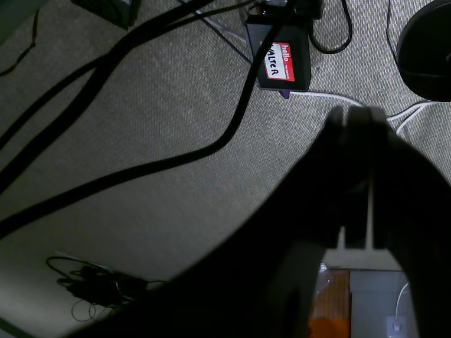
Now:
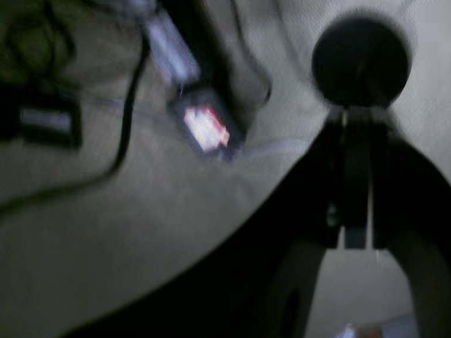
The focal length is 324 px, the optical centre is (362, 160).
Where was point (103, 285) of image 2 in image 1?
[113, 159]
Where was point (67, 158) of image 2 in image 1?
[116, 34]
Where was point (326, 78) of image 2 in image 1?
[411, 50]
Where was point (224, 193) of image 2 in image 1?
[261, 120]
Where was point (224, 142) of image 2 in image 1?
[286, 81]
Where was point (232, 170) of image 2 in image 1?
[277, 102]
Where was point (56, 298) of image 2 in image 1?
[65, 155]
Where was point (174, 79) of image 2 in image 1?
out of view
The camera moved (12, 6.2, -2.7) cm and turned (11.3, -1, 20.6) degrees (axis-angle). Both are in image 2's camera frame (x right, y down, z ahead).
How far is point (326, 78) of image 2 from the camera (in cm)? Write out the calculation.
Match in image 1: (411, 50)
Lens distortion: small
Without the rotation = (411, 50) rotated by (-11.3, 1, -20.6) degrees = (385, 106)
Disparity in x = 385 − 326 = 59 px
Pixels from centre = 385 − 362 = 23 px
Depth = (focal length × move right − pixels from centre × move ahead) ÷ disparity = (324 × 12 − 23 × (-2.7)) ÷ 59 = (3888 − (-62.1)) ÷ 59 = 3950.1 ÷ 59 = 67.0 cm
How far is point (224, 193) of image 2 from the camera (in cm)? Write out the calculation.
Match in image 1: (261, 120)
Lens distortion: small
Without the rotation = (261, 120) rotated by (-11.3, 1, -20.6) degrees = (270, 220)
Disparity in x = 270 − 224 = 46 px
Pixels from centre = 270 − 362 = -92 px
Depth = (focal length × move right − pixels from centre × move ahead) ÷ disparity = (324 × 12 − (-92) × (-2.7)) ÷ 46 = (3888 − 248.4) ÷ 46 = 3639.6 ÷ 46 = 79.1 cm
